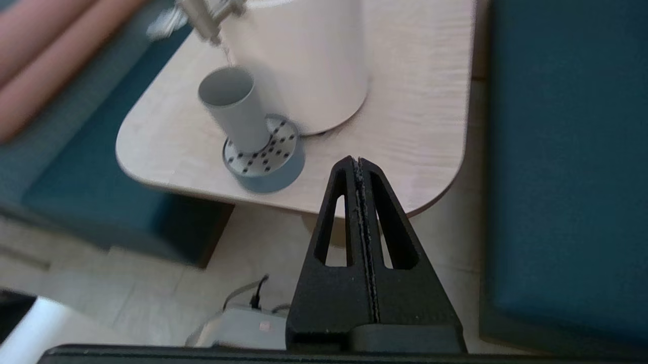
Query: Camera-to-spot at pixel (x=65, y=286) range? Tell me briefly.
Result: I'd say 133.1 cm.
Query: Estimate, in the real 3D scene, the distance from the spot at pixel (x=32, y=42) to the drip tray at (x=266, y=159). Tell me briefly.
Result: The distance is about 101.1 cm.
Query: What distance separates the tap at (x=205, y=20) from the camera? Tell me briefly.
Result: 35.8 cm, roughly.
